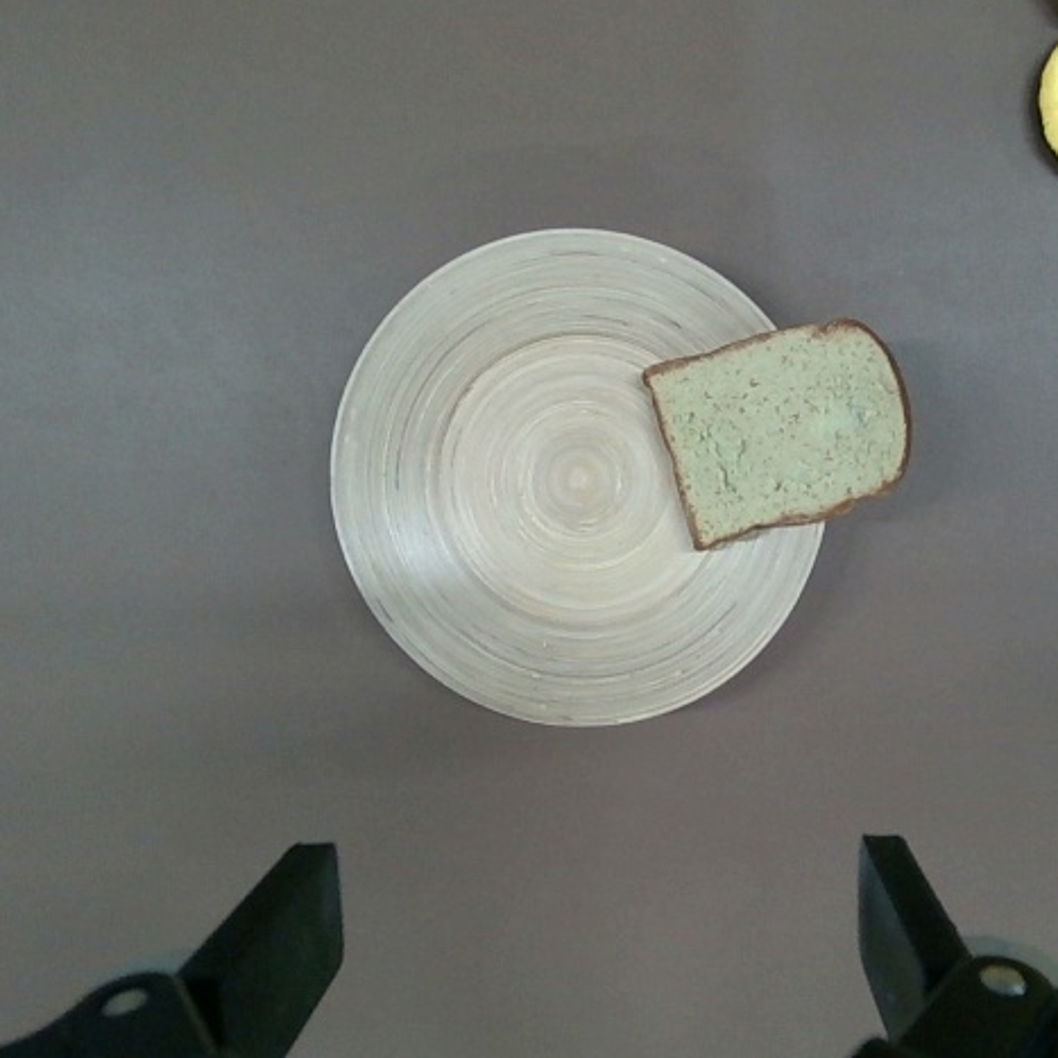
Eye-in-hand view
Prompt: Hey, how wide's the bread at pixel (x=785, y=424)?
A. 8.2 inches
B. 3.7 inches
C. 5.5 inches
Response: C

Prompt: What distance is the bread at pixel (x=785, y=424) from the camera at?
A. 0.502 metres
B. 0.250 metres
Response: A

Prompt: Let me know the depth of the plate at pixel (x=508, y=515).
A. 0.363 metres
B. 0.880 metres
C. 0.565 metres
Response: C

